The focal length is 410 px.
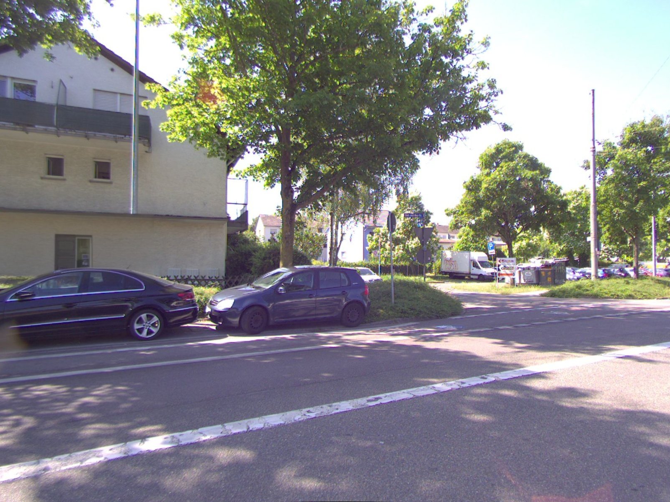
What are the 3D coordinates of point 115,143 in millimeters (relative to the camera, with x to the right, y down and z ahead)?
(-8720, -4122, 16640)

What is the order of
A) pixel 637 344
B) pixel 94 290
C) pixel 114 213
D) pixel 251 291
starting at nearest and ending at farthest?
pixel 637 344, pixel 94 290, pixel 251 291, pixel 114 213

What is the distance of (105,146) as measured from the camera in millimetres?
16913

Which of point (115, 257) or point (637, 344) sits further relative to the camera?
point (115, 257)

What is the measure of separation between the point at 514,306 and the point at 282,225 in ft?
27.7

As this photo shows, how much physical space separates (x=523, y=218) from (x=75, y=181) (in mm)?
27415

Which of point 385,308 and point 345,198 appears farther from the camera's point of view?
point 345,198

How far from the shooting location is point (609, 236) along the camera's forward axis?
32940 millimetres

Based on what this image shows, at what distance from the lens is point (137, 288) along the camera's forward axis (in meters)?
8.41

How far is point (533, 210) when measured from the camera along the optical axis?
1201 inches

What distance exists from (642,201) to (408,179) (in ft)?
42.3

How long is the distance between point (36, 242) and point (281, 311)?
40.0ft

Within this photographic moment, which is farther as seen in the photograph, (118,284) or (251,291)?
(251,291)

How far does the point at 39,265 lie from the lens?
1618cm

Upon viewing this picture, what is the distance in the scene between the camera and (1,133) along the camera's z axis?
1550 cm

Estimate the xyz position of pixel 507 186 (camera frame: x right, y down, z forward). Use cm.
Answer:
(1125, -403, 2661)

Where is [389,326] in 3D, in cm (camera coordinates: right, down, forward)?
(135, 177, 1006)

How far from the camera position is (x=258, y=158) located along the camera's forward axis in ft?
52.5

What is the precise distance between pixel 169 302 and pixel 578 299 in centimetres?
1553

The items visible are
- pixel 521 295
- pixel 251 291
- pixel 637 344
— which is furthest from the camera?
pixel 521 295

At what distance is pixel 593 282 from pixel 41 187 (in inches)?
993

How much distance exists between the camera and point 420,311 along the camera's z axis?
12.0 m

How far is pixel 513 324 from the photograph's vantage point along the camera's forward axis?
9.72 meters
